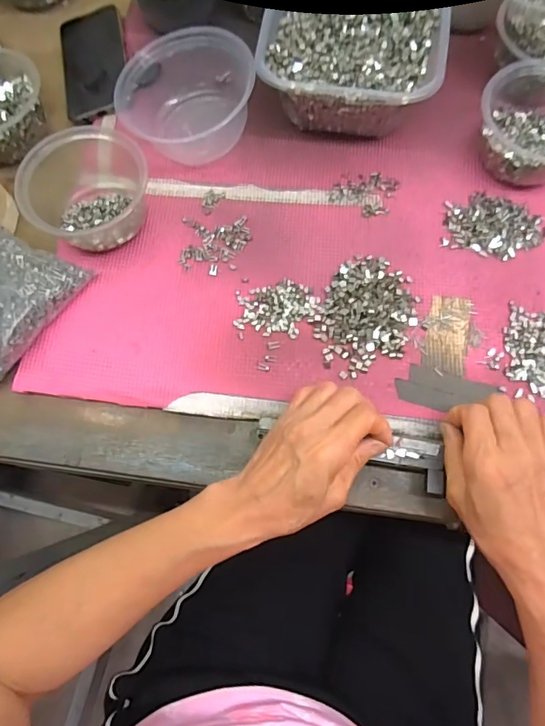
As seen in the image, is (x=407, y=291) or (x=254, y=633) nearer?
(x=407, y=291)

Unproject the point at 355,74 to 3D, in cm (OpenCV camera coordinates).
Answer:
(7.7, -26.9, 43.4)

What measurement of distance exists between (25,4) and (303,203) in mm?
449

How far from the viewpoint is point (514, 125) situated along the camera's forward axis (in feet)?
1.530

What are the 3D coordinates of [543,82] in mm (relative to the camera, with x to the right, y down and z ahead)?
(270, -279, 463)

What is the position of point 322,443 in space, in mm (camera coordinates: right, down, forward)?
(34, 55, 317)

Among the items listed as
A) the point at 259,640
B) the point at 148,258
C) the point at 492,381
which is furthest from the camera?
the point at 259,640

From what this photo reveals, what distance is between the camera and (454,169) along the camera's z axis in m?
0.471

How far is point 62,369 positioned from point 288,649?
38.6 centimetres

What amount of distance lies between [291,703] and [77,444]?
0.970 ft

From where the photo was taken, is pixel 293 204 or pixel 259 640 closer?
pixel 293 204

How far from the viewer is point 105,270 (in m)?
0.444

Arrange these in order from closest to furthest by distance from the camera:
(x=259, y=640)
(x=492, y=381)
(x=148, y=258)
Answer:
(x=492, y=381) → (x=148, y=258) → (x=259, y=640)

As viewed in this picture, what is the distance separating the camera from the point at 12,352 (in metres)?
0.403

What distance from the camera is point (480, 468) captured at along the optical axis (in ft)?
1.030

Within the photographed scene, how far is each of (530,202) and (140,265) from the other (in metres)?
0.384

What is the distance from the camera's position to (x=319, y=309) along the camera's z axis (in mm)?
425

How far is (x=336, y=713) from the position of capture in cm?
41.0

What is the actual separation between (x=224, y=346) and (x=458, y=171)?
29.6 cm

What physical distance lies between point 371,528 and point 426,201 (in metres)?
0.366

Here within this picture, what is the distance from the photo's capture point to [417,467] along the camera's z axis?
1.205 feet

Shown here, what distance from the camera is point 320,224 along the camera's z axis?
18.04 inches
